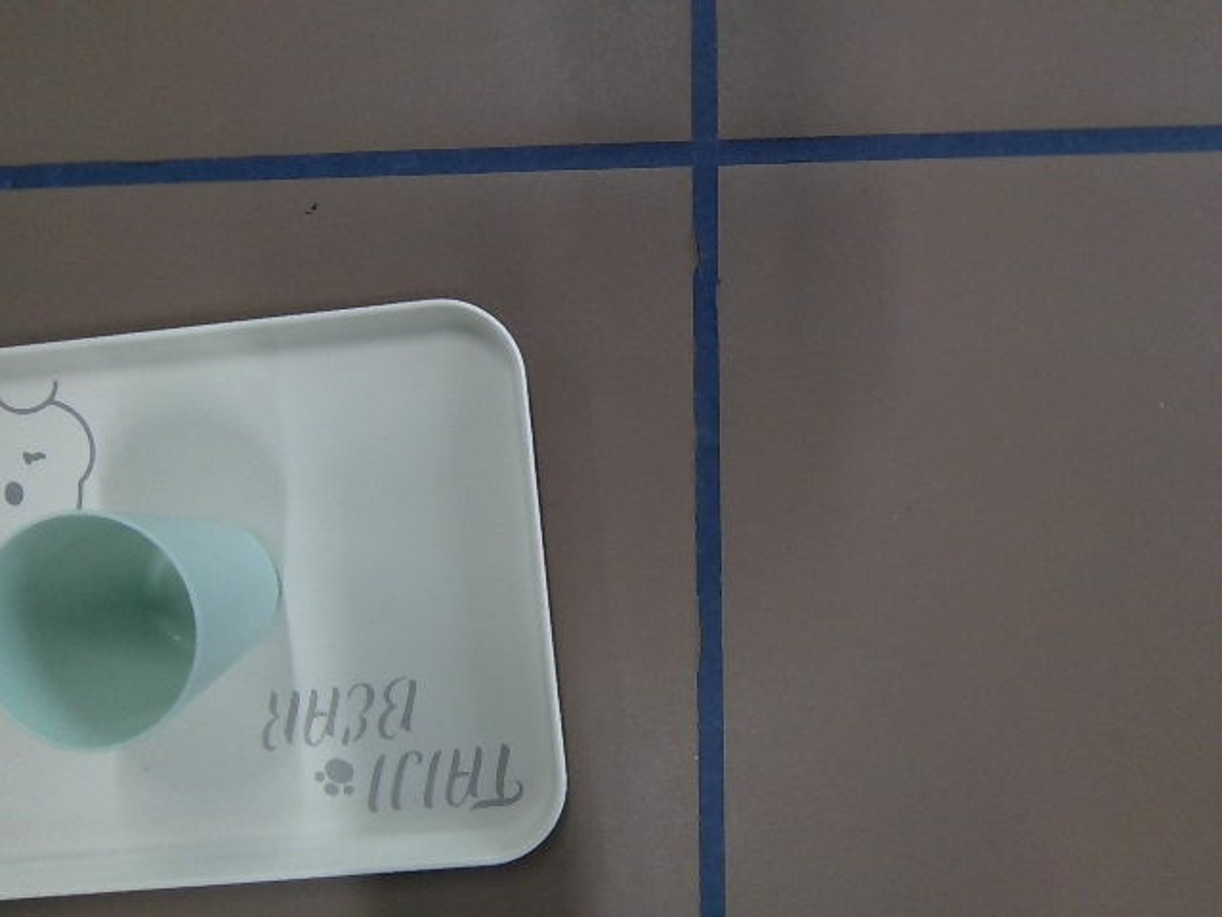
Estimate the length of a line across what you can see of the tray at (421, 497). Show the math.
Real size ~ 22.4 cm
Edge pixels: (245, 323), (286, 878)
Apparent size = sqrt((286 - 245)**2 + (878 - 323)**2) = 557 px
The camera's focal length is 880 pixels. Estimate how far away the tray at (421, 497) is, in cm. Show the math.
Depth = focal length * real size / apparent size = 880 * 22.4 / 557 = 35.4 cm
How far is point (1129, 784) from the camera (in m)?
0.346
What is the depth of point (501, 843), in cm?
35.2
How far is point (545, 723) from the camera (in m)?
0.354
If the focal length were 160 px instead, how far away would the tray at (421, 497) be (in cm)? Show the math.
Depth = focal length * real size / apparent size = 160 * 22.4 / 557 = 6.4 cm
